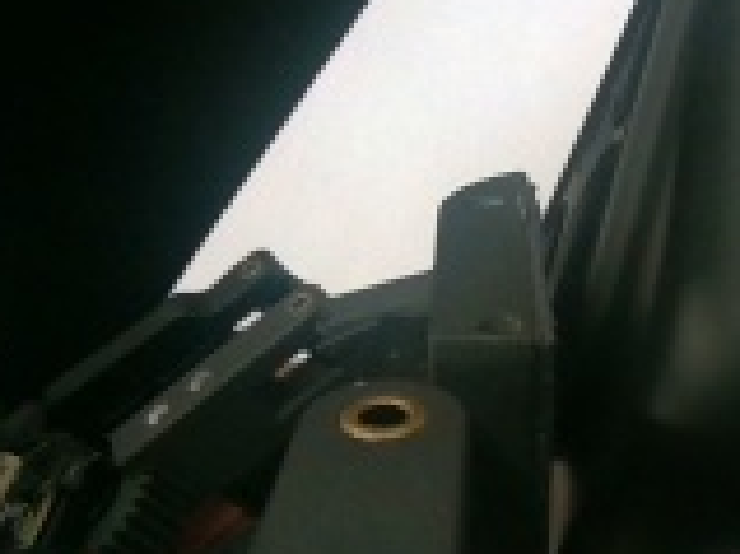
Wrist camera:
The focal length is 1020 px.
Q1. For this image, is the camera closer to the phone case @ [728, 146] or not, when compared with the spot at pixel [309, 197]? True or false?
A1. True.

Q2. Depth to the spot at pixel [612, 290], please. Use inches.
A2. 3

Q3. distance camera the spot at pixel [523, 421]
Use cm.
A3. 8

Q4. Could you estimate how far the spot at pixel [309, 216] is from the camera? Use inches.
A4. 18

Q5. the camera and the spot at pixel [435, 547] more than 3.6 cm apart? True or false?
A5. True.

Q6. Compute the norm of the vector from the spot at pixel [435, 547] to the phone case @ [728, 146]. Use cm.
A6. 5

